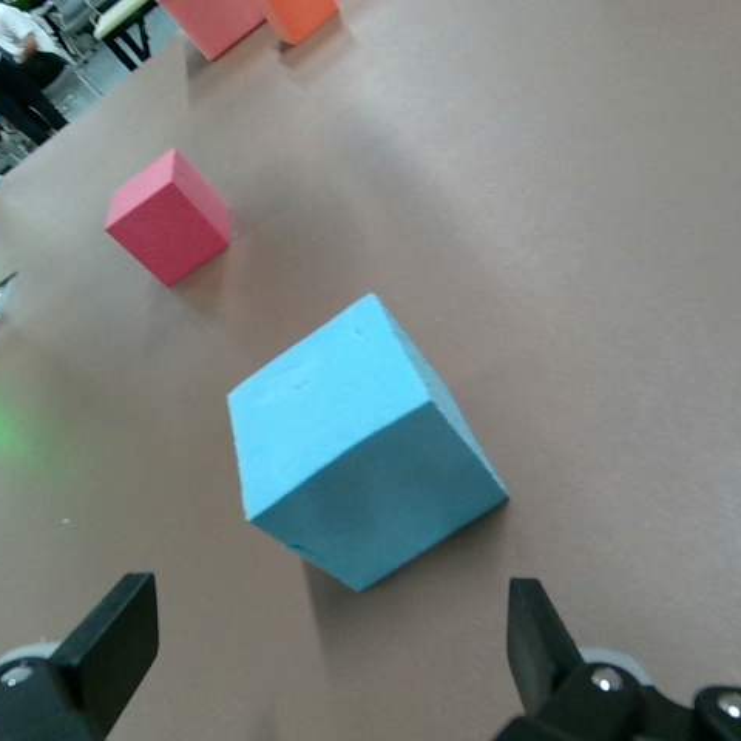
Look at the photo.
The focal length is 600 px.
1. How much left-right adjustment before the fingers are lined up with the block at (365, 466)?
0.7 centimetres right
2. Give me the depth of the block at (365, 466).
~16.7 centimetres
